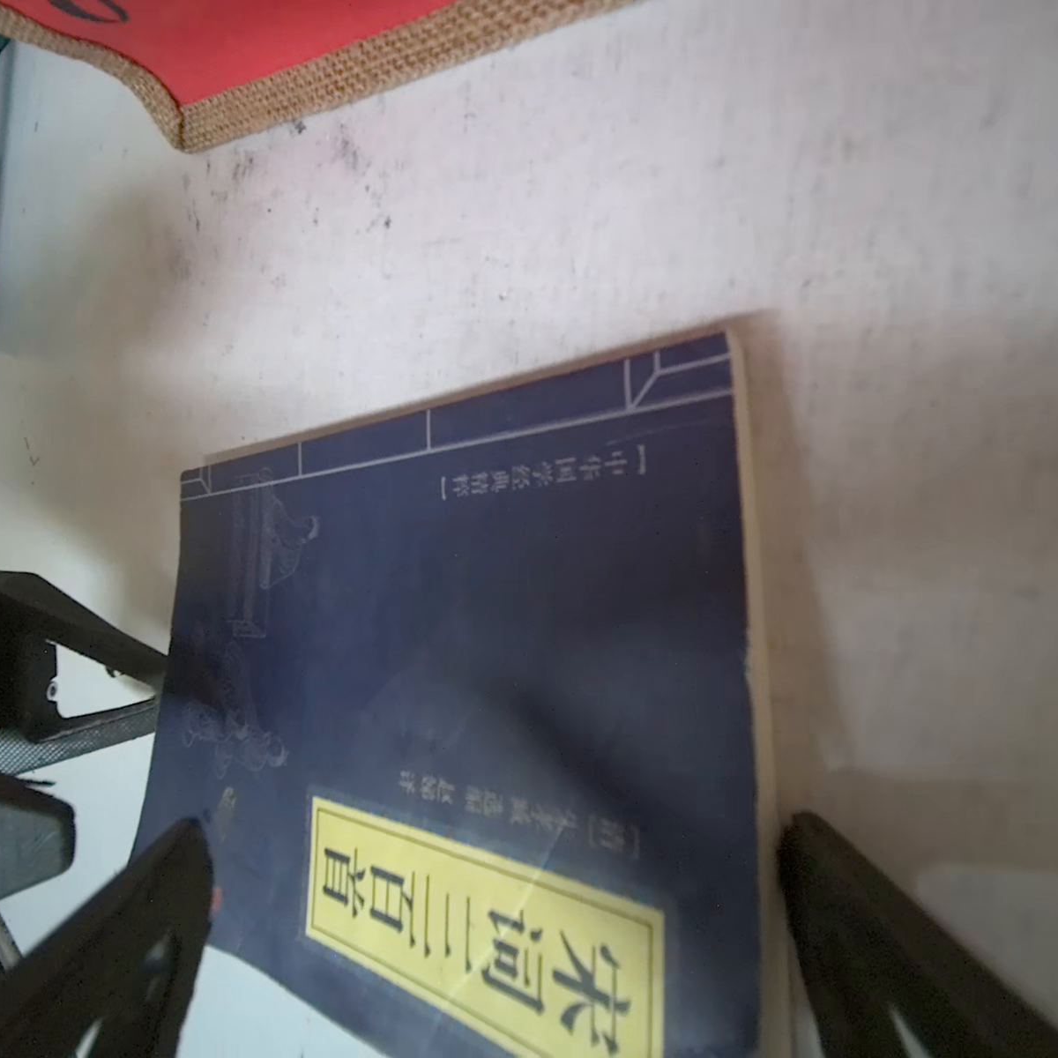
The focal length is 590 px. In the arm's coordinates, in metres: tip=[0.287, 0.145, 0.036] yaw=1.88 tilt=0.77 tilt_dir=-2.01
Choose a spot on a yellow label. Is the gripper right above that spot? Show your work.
Yellow label: at (526, 953)
Going straight down, the gripper lands at: (565, 800)
Error right in the picture ≈ -0.008 m
Error up in the picture ≈ -0.030 m
Picture right, in the arm's axes = (cos(yaw), sin(yaw)) = (cos(1.88), sin(1.88)) = (-0.304, 0.953)
Picture up, in the arm's axes = (-sin(yaw), cos(yaw)) = (-0.953, -0.304)
Move = error right × picture right + error up × picture up = -0.008 × (-0.304, 0.953) + (-0.030) × (-0.953, -0.304) = (0.031, 0.001) m
Target = tip + move = (0.287, 0.145) + (0.031, 0.001) = (0.318, 0.146) m
Length of the move = √(0.031² + 0.001²) = 0.031 m
Lined up (within 0.02 m)? 0.031 ≥ 0.02, so no
